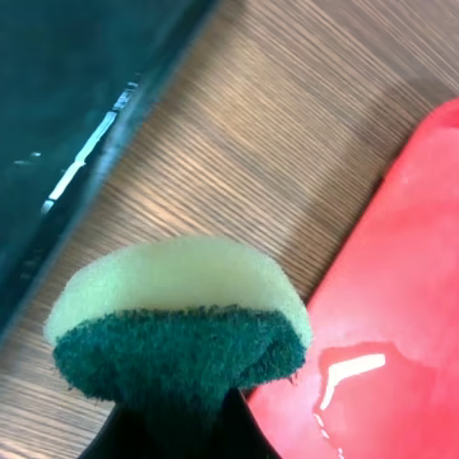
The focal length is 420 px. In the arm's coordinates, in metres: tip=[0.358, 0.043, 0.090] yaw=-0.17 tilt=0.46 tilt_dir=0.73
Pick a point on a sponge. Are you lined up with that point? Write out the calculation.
Sponge: at (176, 325)
Going straight down, the gripper lands at: (118, 283)
Error right in the picture ≈ -0.009 m, after correcting for the viewing angle (in raw pixels, the point is right of the landing spot)
Error up in the picture ≈ 0.021 m, after correcting for the viewing angle (in raw pixels, the point is below the landing spot)
Picture right, in the arm's axes = (cos(yaw), sin(yaw)) = (cos(-0.17), sin(-0.17)) = (0.986, -0.169)
Picture up, in the arm's axes = (-sin(yaw), cos(yaw)) = (0.169, 0.986)
Move = error right * picture right + error up * picture up = -0.009 * (0.986, -0.169) + 0.021 * (0.169, 0.986) = (-0.005, 0.022) m
Goal = tip + move = (0.358, 0.043) + (-0.005, 0.022) = (0.353, 0.065) m
Distance to move = sqrt((-0.005)^2 + 0.022^2) = 0.023 m
Lined up (within 0.02 m)? 0.023 >= 0.02, so no
